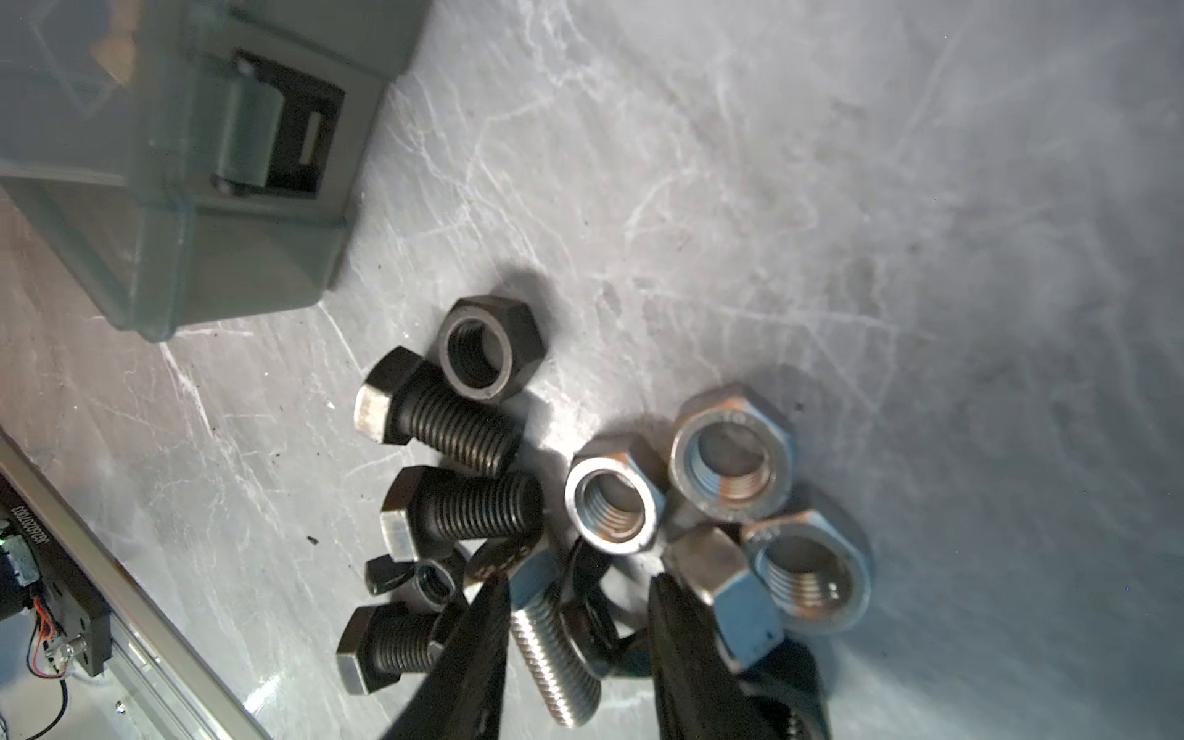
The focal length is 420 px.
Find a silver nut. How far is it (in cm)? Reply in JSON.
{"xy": [734, 453], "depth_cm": 9.4}
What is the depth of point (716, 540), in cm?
9.0
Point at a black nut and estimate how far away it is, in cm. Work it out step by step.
Position in the image: (478, 376)
Endpoints: (438, 340), (543, 357)
Apparent size = sqrt((543 - 438)**2 + (357 - 340)**2) = 106 px
Actual size ~ 2.7 cm
Distance = focal length * actual size / apparent size = 420 * 2.7 / 106 = 10.7 cm
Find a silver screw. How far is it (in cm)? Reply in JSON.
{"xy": [569, 689], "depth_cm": 10.7}
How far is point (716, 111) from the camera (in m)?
0.084
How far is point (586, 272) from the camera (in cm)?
10.1
